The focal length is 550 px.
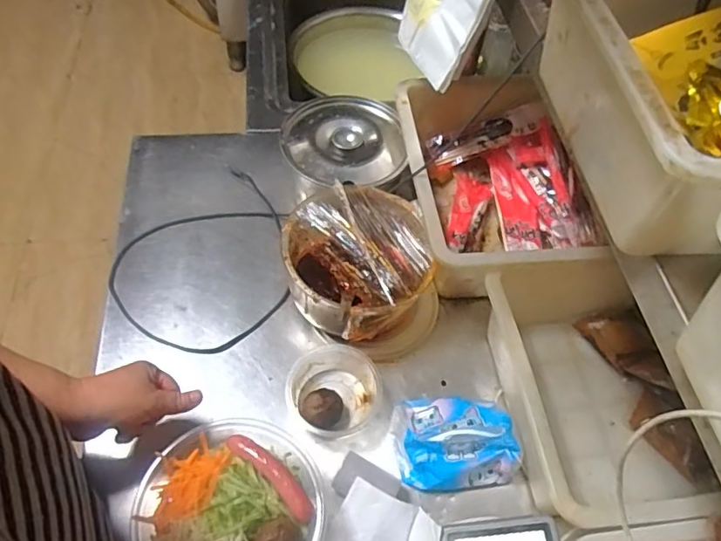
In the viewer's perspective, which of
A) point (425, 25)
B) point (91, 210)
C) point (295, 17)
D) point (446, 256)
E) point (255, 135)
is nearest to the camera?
point (446, 256)

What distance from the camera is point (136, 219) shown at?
76.6 centimetres

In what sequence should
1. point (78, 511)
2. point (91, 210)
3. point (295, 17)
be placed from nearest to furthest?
point (78, 511), point (295, 17), point (91, 210)

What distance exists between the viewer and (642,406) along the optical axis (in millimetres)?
642

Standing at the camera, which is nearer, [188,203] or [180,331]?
[180,331]

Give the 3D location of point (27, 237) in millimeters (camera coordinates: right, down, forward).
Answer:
(-1086, -107, 1790)

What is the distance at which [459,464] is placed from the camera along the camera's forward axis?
0.567m

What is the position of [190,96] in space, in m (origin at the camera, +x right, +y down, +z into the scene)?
(-0.700, -0.716, 2.260)

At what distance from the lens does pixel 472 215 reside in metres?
0.767

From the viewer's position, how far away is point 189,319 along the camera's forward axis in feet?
2.239

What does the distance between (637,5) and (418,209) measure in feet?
0.998

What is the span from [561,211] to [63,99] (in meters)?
2.337

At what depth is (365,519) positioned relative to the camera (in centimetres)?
54.0

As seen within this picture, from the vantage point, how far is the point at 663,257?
0.406 meters

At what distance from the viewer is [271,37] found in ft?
3.447

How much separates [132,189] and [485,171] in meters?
0.530

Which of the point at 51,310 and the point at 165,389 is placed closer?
the point at 165,389

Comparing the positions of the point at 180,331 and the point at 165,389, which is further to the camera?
the point at 180,331

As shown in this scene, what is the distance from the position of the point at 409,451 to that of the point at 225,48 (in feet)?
6.991

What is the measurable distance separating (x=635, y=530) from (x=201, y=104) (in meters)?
2.179

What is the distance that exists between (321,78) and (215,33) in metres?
1.358

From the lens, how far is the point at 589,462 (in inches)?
24.25

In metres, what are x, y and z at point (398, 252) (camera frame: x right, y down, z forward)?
(0.045, -0.021, 0.641)
